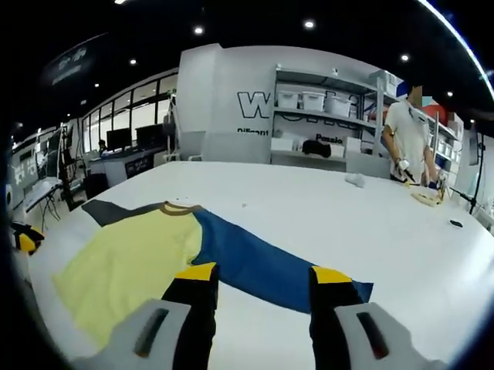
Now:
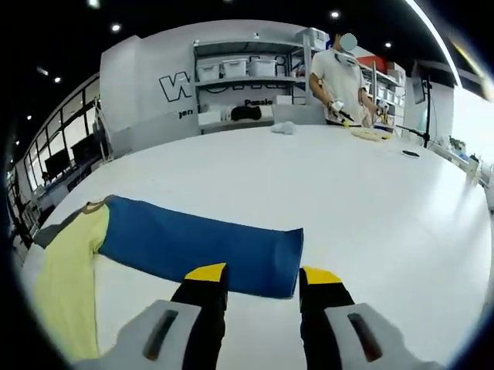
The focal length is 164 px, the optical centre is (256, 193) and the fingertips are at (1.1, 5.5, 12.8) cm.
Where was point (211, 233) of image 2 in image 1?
[296, 269]
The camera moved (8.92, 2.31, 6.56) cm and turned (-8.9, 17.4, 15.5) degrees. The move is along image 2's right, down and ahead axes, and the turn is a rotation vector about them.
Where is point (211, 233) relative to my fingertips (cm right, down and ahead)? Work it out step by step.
Same point in image 1: (296, 269)
Lens distortion: too large to triangulate
Depth ≈ 20.9 cm
Right of the camera ≈ -6.1 cm
Down from the camera ≈ 5.4 cm
From the fingertips = (right, down, depth) - fingertips = (-6.1, 5.4, 20.9) - (1.1, 5.5, 12.8) = (-7.2, -0.1, 8.1) cm
If I closed now, would that point be between the fingertips? no
